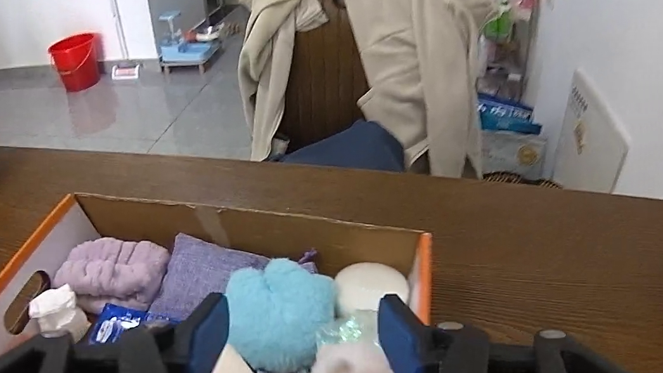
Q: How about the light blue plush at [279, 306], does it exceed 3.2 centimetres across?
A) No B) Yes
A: B
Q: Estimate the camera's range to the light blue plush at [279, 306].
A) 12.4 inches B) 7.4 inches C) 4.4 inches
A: A
